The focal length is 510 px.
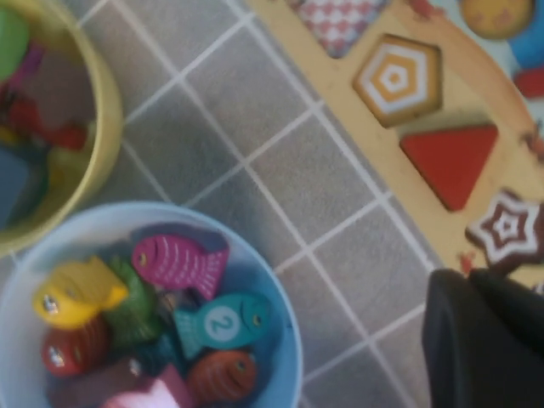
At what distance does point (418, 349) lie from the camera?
22.8 cm

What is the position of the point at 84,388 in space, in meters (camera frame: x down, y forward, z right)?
(0.074, 0.213, -0.074)

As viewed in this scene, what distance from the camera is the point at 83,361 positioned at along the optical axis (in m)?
0.213

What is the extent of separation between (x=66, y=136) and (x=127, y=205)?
0.056 metres

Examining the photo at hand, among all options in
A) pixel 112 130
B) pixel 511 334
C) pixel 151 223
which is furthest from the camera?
pixel 151 223

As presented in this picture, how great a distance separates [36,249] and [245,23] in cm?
12.8

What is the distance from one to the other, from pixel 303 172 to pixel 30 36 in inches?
5.12

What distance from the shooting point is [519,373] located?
0.236 ft

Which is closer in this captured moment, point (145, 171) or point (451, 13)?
point (451, 13)

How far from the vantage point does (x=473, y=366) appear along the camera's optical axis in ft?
0.244

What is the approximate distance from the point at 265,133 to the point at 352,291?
3.18 inches

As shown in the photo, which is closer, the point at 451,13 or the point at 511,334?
the point at 511,334

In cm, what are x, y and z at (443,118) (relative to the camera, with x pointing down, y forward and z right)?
(-3.8, 21.4, 7.4)

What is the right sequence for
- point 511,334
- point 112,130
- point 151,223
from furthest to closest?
point 151,223
point 112,130
point 511,334

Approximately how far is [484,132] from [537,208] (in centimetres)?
4.0

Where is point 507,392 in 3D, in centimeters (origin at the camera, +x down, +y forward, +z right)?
(2.4, 6.7, 3.1)

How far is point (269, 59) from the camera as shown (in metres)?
0.226

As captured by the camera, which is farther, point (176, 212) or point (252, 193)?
point (252, 193)

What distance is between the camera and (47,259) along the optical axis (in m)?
0.205

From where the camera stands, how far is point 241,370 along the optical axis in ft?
0.731

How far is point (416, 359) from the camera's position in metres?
0.228

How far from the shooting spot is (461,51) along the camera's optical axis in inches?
8.36

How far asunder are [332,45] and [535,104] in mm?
86
